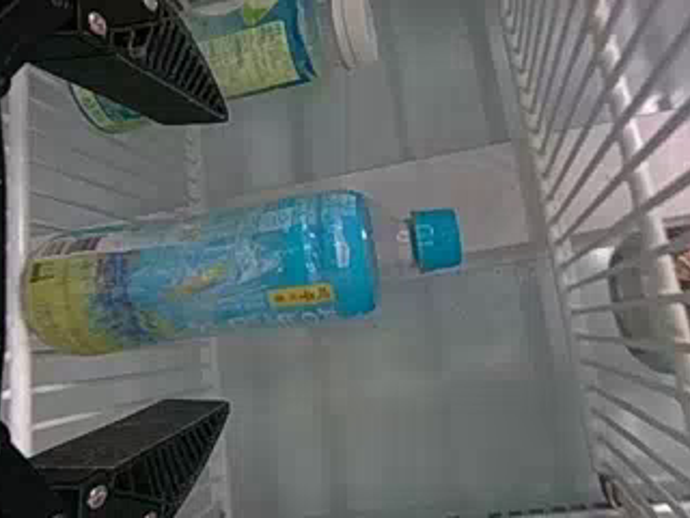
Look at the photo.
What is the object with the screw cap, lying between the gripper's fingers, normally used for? Holding a drink
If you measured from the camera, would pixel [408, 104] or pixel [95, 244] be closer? pixel [95, 244]
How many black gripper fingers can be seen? There are two black gripper fingers.
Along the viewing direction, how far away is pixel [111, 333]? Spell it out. nine inches
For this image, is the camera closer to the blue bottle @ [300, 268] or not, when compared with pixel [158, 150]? yes
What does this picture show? A plastic bottle with a blue cap and a mostly blue wrapper lies on its side between two black gripper fingers, with white wire racks on either side and part of another labelled container behind it.
